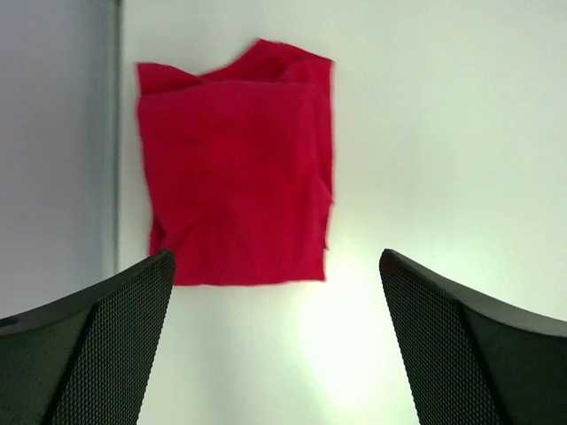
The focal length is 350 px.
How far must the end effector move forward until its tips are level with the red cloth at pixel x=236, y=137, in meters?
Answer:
Around 0.183 m
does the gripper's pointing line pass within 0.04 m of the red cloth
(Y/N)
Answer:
N
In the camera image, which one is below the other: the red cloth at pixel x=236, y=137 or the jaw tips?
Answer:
The jaw tips
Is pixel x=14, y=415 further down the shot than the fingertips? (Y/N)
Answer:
Y
